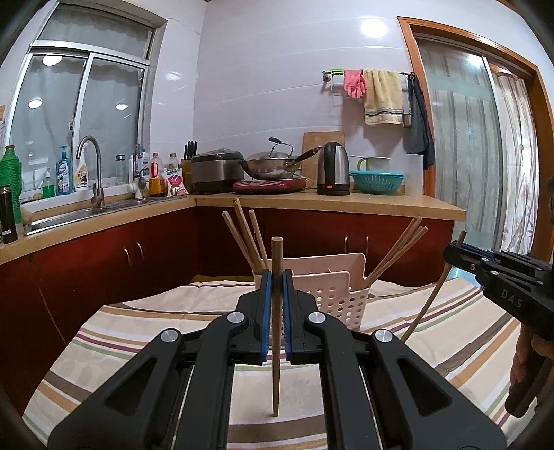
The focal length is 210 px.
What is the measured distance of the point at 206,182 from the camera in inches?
42.01

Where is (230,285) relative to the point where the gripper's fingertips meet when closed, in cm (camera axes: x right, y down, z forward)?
(-13.2, 13.6, 43.4)

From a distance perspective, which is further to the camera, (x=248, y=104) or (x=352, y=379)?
(x=248, y=104)

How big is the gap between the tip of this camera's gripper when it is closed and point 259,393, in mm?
223

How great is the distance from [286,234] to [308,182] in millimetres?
485

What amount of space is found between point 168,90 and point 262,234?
1388 mm

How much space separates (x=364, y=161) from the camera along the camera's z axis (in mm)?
990

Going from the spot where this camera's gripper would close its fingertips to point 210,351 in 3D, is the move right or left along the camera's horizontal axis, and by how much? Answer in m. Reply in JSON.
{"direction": "left", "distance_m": 0.021}

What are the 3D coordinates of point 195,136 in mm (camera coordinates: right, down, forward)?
(-692, -732, 1588)

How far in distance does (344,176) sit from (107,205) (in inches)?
47.31

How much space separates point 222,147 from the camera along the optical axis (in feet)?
4.95

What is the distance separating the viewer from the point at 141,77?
111.8 centimetres

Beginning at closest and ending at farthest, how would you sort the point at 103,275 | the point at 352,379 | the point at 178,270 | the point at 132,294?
the point at 352,379 < the point at 103,275 < the point at 132,294 < the point at 178,270

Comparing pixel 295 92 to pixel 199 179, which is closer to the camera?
pixel 199 179

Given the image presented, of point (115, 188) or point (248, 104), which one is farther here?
point (248, 104)

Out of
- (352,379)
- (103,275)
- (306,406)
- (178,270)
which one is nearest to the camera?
(352,379)

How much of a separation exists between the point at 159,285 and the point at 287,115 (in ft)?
4.01

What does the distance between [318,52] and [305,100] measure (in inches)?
15.51

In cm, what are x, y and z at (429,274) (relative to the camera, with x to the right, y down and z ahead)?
(56.5, 19.1, 63.3)

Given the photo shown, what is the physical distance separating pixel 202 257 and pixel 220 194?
0.33m

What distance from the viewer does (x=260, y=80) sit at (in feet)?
4.19

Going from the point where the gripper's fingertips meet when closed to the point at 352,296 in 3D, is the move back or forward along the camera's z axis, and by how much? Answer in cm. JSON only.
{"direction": "forward", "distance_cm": 17.5}

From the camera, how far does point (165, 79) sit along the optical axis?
47.18 inches

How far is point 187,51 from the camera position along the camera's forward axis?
1297 millimetres

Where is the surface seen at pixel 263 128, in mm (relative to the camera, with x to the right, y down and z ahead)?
(-98, -648, 1354)

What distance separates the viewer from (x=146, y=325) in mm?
342

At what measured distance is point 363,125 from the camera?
1.10 meters
